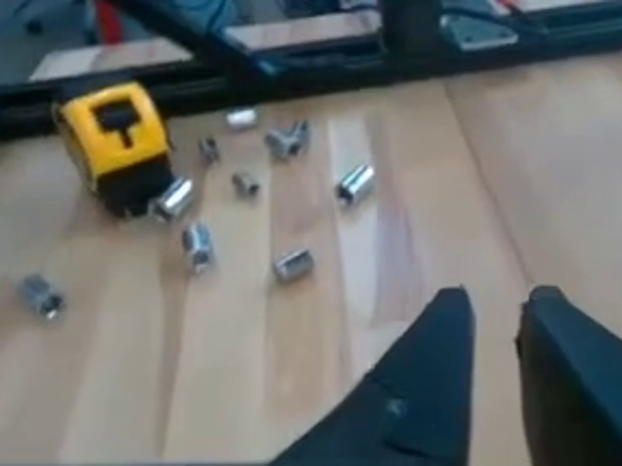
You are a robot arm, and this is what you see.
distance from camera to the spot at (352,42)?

62.7 centimetres

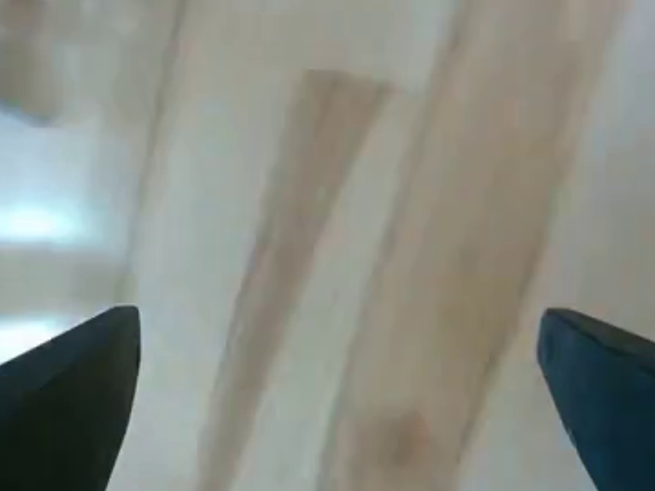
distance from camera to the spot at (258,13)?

19.8 centimetres

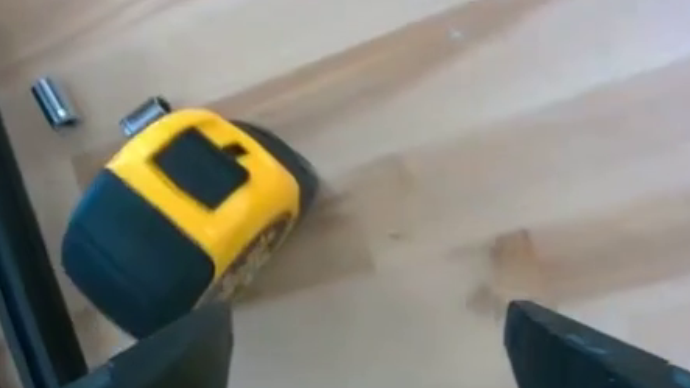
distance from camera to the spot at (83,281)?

15.4 centimetres

